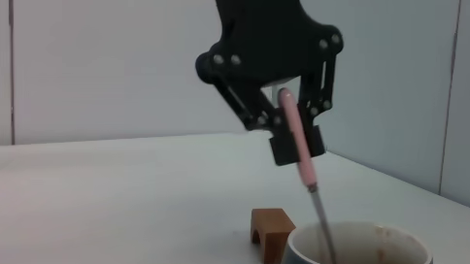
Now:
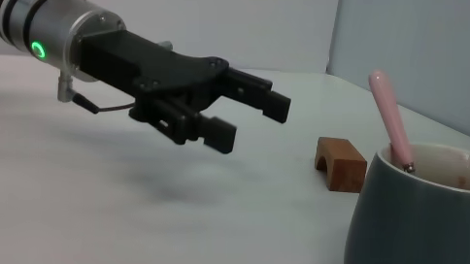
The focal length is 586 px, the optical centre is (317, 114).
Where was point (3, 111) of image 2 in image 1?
out of view
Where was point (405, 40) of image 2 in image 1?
[341, 93]
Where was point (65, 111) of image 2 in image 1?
out of view
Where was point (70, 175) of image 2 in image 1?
out of view
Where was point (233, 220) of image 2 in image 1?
out of view
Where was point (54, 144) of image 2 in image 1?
out of view
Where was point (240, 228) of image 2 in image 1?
out of view
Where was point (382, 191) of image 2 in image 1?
out of view
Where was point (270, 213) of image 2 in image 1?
out of view
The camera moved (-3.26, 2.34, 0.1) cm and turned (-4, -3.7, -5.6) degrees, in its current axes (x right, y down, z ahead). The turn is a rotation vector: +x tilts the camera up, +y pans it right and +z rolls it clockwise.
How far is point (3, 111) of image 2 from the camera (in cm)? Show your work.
Match in image 1: out of view, so can't triangulate
Depth ≈ 55.3 cm
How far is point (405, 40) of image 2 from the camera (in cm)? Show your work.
Match in image 1: (341, 93)
Lens distortion: small
Corrected for the turn = (341, 93) rotated by (4, 3.7, 5.6) degrees = (383, 56)
Parallax in x = 383 - 405 = -22 px
Pixels from centre = 383 - 317 = 66 px
Depth = (focal length × move right - pixels from centre × move ahead) / parallax = (586 × (-3.26) - 66 × 0.1) / (-22) = (-1910.36 - 6.6) / (-22) = -1916.96 / (-22) = 87.1 cm
